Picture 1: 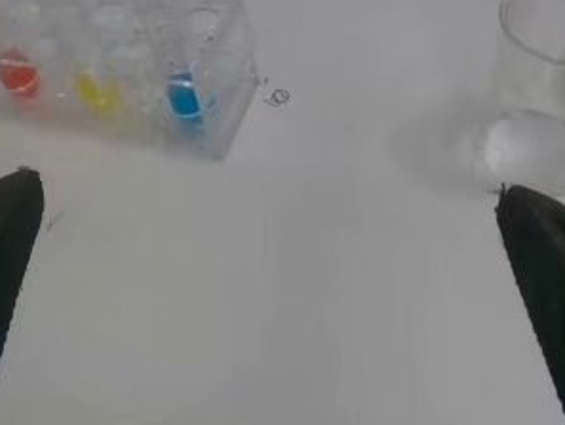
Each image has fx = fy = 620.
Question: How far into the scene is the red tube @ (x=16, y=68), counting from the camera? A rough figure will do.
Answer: Approximately 18 inches.

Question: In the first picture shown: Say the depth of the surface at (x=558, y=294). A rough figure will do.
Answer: Approximately 4 inches.

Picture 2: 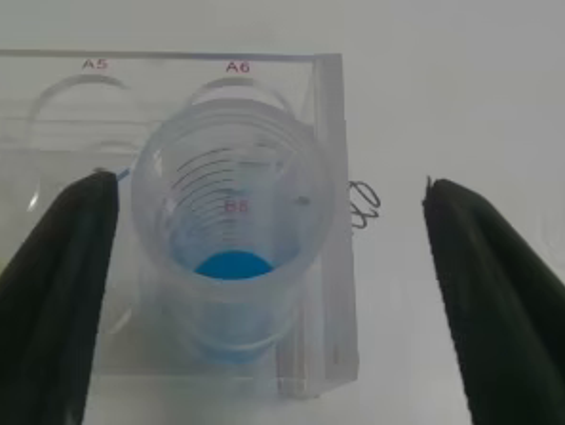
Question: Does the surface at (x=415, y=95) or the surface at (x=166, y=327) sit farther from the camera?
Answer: The surface at (x=415, y=95).

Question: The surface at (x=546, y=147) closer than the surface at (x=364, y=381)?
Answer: No.

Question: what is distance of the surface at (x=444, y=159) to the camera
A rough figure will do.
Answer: Approximately 9 inches.

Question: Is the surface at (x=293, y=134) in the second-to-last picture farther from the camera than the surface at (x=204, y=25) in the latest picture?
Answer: Yes.

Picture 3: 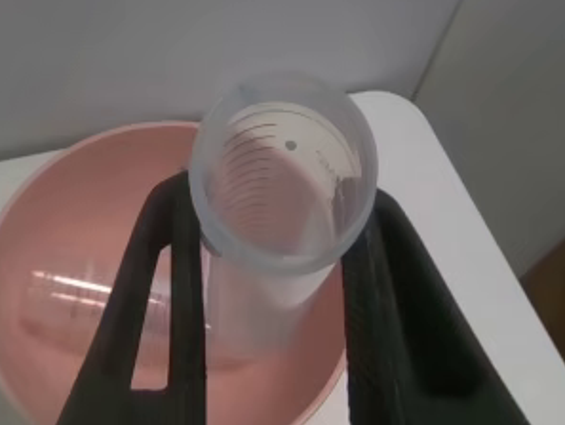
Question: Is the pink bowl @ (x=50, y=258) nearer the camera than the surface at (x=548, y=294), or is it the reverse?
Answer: The pink bowl @ (x=50, y=258).

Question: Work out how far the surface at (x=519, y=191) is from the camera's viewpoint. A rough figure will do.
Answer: Approximately 26 inches.

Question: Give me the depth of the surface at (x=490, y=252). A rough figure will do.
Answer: Approximately 14 inches.

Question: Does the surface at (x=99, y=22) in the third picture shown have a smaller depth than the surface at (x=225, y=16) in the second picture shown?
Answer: No.

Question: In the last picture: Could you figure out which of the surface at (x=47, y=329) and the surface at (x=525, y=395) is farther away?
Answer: The surface at (x=525, y=395).

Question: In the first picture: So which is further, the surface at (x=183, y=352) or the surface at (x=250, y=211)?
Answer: The surface at (x=250, y=211).

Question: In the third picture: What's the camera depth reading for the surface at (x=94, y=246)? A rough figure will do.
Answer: Approximately 11 inches.

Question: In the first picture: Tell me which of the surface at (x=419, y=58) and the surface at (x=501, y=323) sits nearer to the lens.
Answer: The surface at (x=501, y=323).

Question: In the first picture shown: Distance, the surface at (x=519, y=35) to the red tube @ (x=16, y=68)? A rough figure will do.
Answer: Approximately 14 inches.

